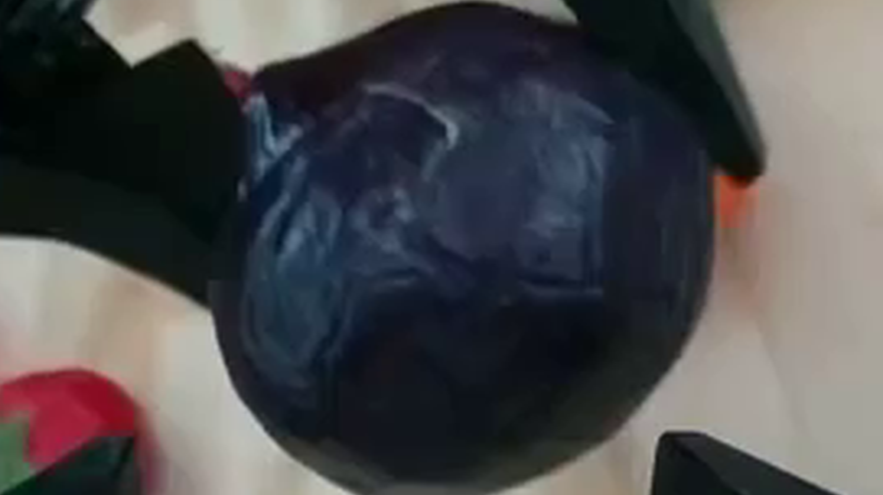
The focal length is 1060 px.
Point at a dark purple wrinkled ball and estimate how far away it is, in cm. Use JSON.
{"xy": [461, 288], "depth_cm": 10.6}
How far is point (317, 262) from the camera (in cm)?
11.4
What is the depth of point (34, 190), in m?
0.155
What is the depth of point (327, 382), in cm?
11.4
